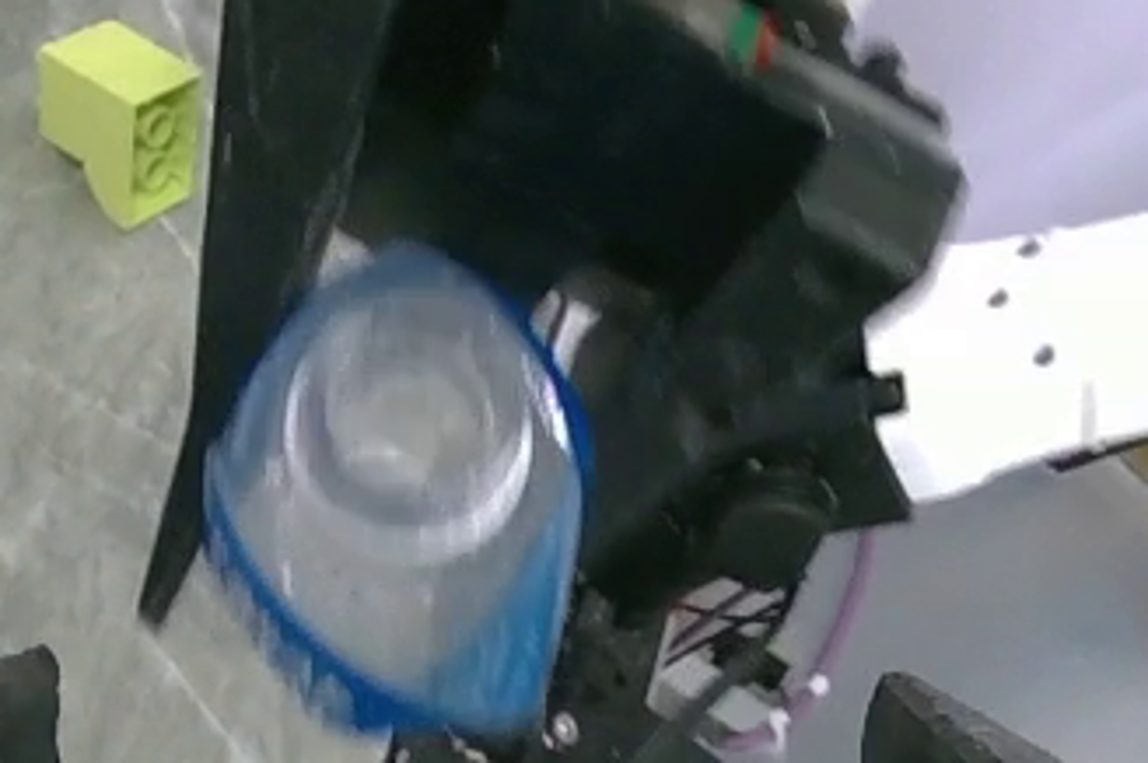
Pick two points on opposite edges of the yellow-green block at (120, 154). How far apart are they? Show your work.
Actual span ~ 6.2 cm
Endpoints: (120, 26), (120, 225)
Span in pixels = 225 - 26 = 199 px
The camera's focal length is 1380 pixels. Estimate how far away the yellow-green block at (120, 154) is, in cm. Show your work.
Depth = focal length * actual span / span in pixels = 1380 * 6.2 / 199 = 43.0 cm
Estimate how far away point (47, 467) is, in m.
0.401
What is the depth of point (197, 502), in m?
0.210
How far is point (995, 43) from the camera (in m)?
0.636
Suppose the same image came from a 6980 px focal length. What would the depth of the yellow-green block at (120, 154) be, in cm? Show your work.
Depth = focal length * actual span / span in pixels = 6980 * 6.2 / 199 = 217.5 cm
